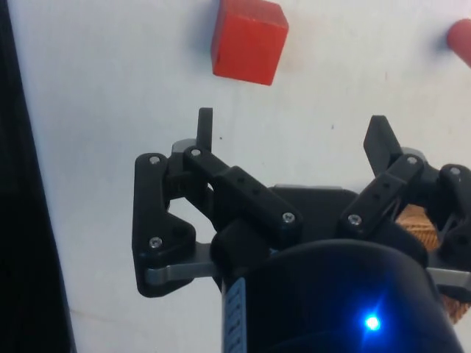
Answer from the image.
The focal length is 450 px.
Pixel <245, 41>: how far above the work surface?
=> 5.3 centimeters
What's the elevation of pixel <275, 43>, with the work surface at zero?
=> 5.3 centimeters
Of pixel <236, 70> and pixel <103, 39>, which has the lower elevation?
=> Pixel <103, 39>
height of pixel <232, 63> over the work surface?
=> 5.2 centimeters
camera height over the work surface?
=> 37.9 centimeters
